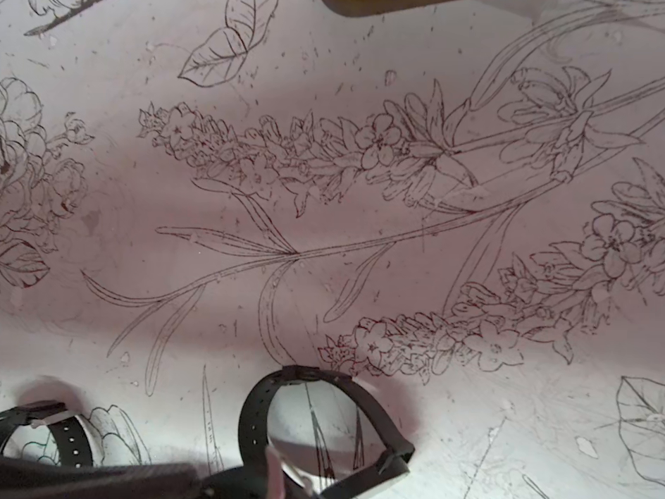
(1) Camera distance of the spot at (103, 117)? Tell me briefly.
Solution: 27.0 centimeters.
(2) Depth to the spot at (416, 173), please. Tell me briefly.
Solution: Depth: 21.1 centimeters.
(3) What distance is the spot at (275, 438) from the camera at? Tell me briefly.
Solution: About 22.5 centimeters.
